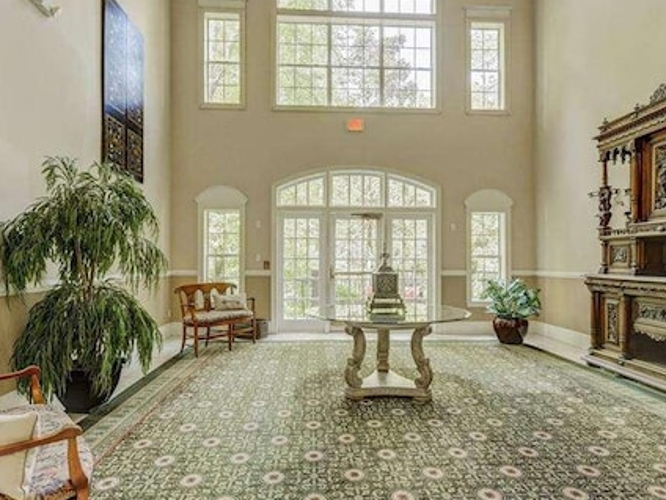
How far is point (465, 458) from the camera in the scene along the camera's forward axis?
8.52ft

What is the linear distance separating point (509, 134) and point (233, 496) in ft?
22.1

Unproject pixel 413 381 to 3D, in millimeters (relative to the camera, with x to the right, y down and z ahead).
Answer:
(682, 1107, 3818)

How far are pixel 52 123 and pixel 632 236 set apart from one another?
17.5ft

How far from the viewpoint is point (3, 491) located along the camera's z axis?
1397 mm

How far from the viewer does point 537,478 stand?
2356 millimetres

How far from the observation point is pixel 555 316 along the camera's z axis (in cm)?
649

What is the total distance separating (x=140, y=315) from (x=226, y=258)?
3712 millimetres

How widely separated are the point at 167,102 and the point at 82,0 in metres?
2.53

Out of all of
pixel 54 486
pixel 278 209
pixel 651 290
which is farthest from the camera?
pixel 278 209

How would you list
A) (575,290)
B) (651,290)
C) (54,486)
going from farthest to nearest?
(575,290)
(651,290)
(54,486)

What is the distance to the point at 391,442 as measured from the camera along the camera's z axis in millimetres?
2838

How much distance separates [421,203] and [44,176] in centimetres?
514

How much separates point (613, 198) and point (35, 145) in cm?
586

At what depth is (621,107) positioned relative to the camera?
17.1ft

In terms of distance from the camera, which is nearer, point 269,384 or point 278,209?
point 269,384

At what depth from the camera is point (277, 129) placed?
7108mm

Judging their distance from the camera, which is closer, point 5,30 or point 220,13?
point 5,30

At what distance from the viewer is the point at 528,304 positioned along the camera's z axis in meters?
5.99

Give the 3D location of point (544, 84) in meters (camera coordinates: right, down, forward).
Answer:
(3.25, -2.54, 7.03)

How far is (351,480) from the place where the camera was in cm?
235

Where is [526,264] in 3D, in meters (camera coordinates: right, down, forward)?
(3.07, 0.24, 7.19)

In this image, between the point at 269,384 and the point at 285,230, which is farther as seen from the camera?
the point at 285,230
